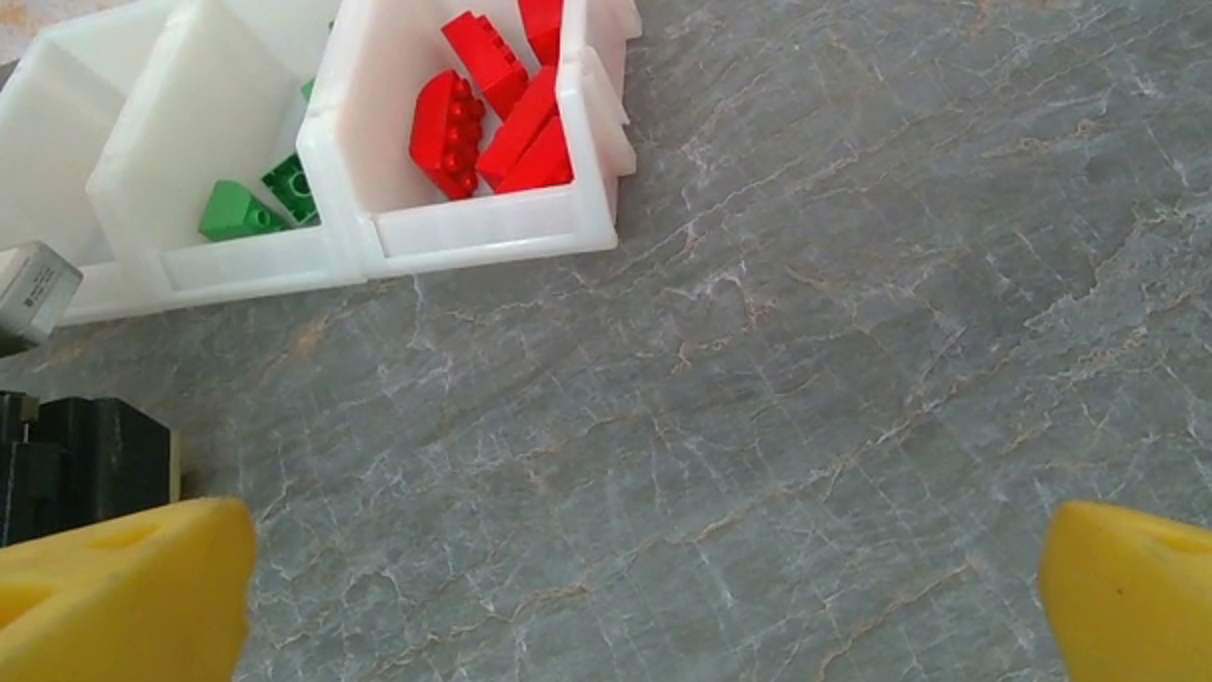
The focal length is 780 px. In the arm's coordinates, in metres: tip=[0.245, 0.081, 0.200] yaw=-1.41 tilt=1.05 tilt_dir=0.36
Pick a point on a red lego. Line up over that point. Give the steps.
Red lego: pixel (447, 117)
Going straight down, the gripper lands at: (851, 660)
Error right in the picture ≈ -0.155 m
Error up in the picture ≈ 0.234 m
Picture right, in the arm's axes = (cos(yaw), sin(yaw)) = (cos(-1.41), sin(-1.41)) = (0.160, -0.987)
Picture up, in the arm's axes = (-sin(yaw), cos(yaw)) = (0.987, 0.160)
Move = error right × picture right + error up × picture up = -0.155 × (0.160, -0.987) + 0.234 × (0.987, 0.160) = (0.206, 0.190) m
New position = tip + move = (0.245, 0.081) + (0.206, 0.190) = (0.451, 0.271) m
Distance to move = √(0.206² + 0.190²) = 0.280 m
Lined up before the move (within 0.02 m)? 0.280 ≥ 0.02, so no
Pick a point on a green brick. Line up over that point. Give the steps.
Green brick: pixel (233, 213)
Going straight down, the gripper lands at: (851, 660)
Error right in the picture ≈ -0.272 m
Error up in the picture ≈ 0.203 m
Picture right, in the arm's axes = (cos(yaw), sin(yaw)) = (cos(-1.41), sin(-1.41)) = (0.160, -0.987)
Picture up, in the arm's axes = (-sin(yaw), cos(yaw)) = (0.987, 0.160)
Move = error right × picture right + error up × picture up = -0.272 × (0.160, -0.987) + 0.203 × (0.987, 0.160) = (0.157, 0.301) m
New position = tip + move = (0.245, 0.081) + (0.157, 0.301) = (0.402, 0.382) m
Distance to move = √(0.157² + 0.301²) = 0.339 m
Lined up before the move (within 0.02 m)? 0.339 ≥ 0.02, so no
